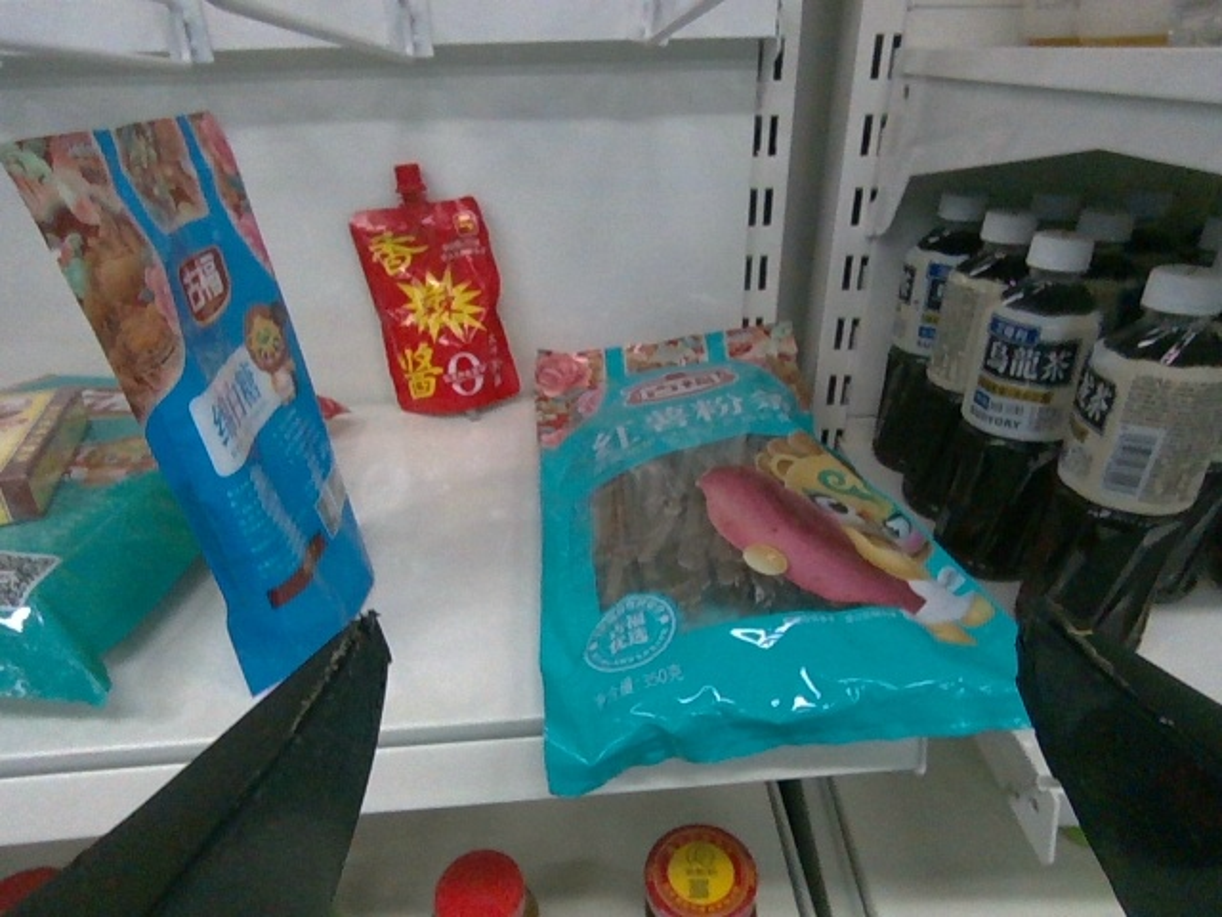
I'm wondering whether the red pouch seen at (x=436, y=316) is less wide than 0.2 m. Yes.
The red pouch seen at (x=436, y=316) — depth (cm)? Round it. About 56 cm.
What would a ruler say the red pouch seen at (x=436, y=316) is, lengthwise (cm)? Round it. About 18 cm.
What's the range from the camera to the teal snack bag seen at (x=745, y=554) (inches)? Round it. About 14 in.
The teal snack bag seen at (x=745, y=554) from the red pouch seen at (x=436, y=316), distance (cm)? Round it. About 33 cm.
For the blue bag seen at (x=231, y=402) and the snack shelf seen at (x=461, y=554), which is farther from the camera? The snack shelf.
